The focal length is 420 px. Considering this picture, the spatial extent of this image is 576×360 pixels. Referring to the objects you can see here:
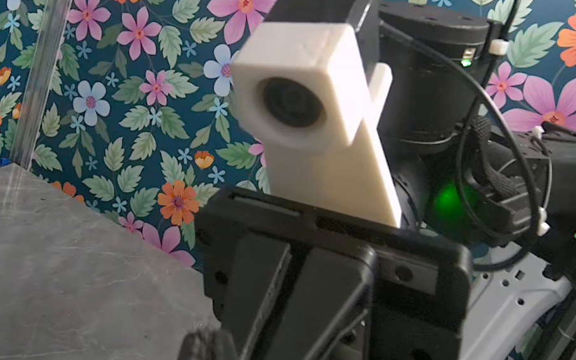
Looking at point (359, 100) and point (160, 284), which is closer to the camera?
point (359, 100)

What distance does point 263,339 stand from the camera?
0.146 metres

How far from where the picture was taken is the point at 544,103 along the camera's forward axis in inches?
27.91

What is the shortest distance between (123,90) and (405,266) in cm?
76.3

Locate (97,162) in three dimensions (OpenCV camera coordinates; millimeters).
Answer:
(-406, -34, 845)

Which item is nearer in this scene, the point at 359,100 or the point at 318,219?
the point at 359,100

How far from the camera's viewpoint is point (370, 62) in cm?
13.9

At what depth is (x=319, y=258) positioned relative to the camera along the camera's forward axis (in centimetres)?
15.6

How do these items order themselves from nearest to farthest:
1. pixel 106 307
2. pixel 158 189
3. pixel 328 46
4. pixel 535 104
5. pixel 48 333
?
1. pixel 328 46
2. pixel 48 333
3. pixel 106 307
4. pixel 535 104
5. pixel 158 189

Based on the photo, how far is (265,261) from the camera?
157mm

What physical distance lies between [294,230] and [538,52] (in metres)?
0.668

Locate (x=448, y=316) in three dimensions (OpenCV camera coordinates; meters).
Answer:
(0.052, 0.041, 0.163)

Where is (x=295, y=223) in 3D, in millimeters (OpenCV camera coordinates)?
(1, 15, 170)

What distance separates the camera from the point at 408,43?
7.86 inches

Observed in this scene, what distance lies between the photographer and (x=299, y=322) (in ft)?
0.463

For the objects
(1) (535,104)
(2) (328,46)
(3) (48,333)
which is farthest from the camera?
(1) (535,104)

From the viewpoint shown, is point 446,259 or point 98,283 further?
point 98,283

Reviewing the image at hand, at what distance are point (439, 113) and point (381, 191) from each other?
0.078m

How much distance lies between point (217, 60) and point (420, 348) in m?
0.671

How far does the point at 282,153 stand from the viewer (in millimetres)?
161

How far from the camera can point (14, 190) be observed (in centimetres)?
72.6

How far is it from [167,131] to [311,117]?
73.0cm

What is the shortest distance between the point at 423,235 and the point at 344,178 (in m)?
0.036
